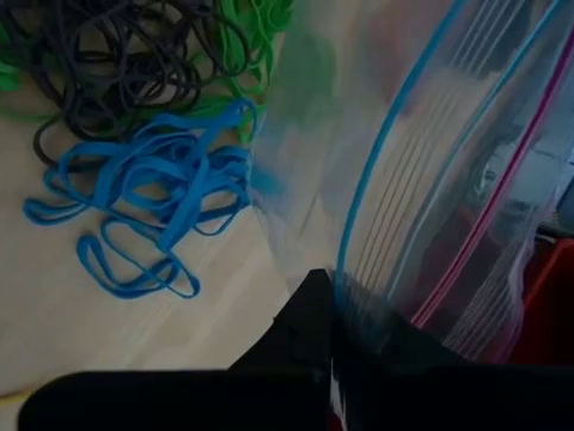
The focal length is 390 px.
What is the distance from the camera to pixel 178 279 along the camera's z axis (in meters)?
0.262

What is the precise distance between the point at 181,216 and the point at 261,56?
0.108 meters

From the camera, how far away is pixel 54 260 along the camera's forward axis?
20.9 cm

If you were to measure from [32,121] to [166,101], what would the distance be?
6.6 cm

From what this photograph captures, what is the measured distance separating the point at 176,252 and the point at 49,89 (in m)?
0.121

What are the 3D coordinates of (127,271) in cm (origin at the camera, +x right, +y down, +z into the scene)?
(-9.7, 3.4, 23.6)

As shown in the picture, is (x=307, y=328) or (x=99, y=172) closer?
(x=307, y=328)

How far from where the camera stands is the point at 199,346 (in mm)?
297

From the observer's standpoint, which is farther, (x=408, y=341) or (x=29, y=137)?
(x=29, y=137)

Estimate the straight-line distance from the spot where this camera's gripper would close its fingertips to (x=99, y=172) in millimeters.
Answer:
131

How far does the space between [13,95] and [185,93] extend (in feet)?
0.268

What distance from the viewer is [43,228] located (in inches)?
7.89

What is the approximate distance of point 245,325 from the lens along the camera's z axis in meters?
0.322

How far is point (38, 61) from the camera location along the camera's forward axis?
16.6 cm

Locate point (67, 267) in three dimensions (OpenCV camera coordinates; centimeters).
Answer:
(-12.2, 2.9, 21.4)

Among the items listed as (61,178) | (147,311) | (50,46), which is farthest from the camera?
(147,311)

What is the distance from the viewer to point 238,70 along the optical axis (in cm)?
22.6

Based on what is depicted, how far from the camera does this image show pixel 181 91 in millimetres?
212

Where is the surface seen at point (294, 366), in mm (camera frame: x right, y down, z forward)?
(1, 22, 56)

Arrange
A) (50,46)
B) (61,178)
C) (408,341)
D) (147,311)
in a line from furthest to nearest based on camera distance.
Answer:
(147,311)
(61,178)
(50,46)
(408,341)

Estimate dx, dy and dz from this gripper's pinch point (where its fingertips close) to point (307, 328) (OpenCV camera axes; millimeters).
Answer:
(-8, 1, -41)

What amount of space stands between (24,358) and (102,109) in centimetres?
14.6

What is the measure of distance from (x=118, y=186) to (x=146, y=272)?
7.1 cm

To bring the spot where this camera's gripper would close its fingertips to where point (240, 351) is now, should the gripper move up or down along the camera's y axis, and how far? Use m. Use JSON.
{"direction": "down", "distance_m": 0.097}

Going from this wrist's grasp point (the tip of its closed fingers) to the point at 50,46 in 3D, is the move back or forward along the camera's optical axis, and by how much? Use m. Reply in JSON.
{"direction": "forward", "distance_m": 0.058}

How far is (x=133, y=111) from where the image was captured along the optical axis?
0.657ft
